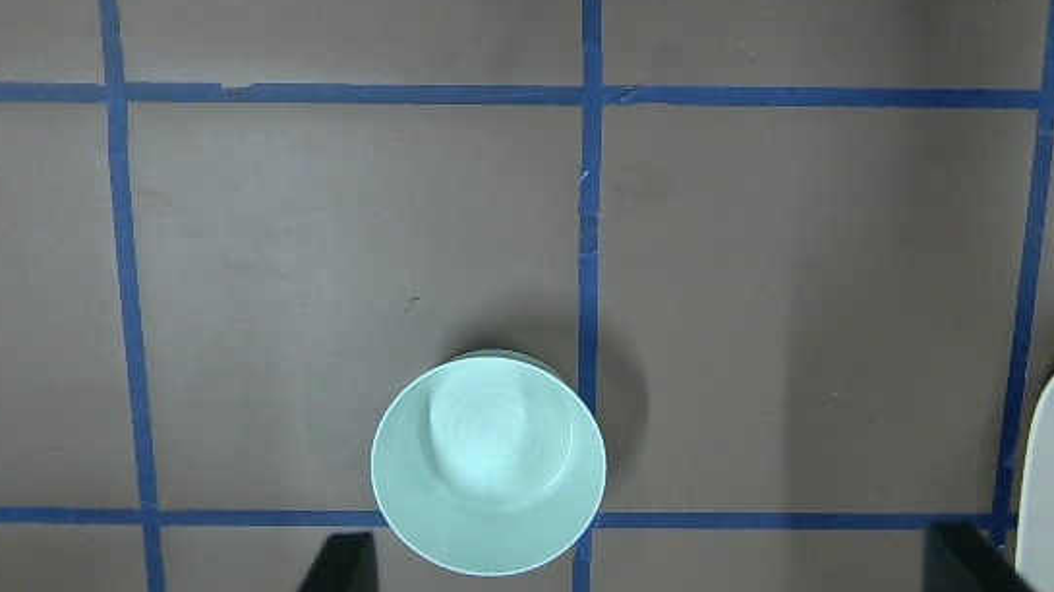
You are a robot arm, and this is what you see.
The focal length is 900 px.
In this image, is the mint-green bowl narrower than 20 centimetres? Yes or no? yes
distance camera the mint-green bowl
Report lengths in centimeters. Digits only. 49.8
